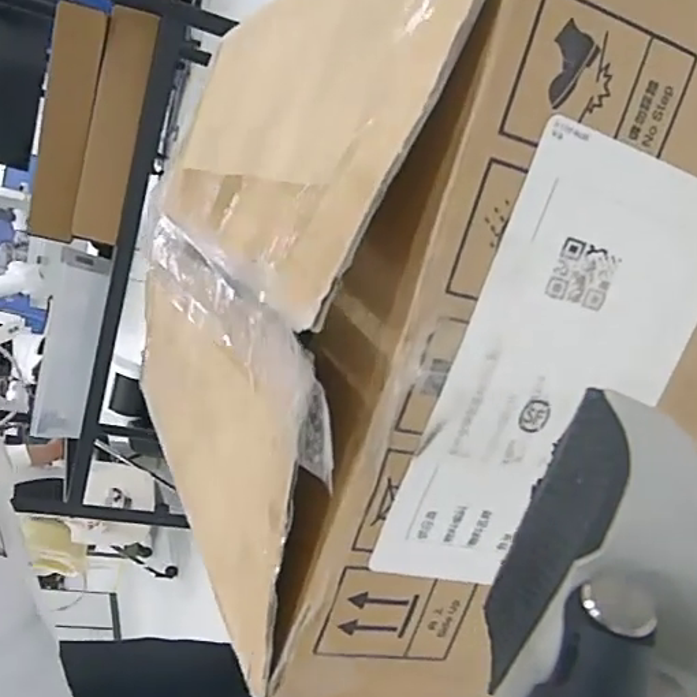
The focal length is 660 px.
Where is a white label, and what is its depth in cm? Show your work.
Location: (615, 249)
Edge pixels: (471, 581), (654, 158)
Span in pixels = √((654 - 471)² + (581 - 158)²) = 461 px
True span ≈ 13.1 cm
Depth = focal length · true span / span in pixels = 660 · 13.1 / 461 = 18.8 cm
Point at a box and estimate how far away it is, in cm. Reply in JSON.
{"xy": [536, 149], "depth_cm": 15.9}
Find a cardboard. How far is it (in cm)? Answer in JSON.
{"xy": [81, 29], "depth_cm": 82.7}
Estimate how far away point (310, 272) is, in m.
0.177
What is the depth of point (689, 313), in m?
0.188
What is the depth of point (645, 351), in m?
0.190
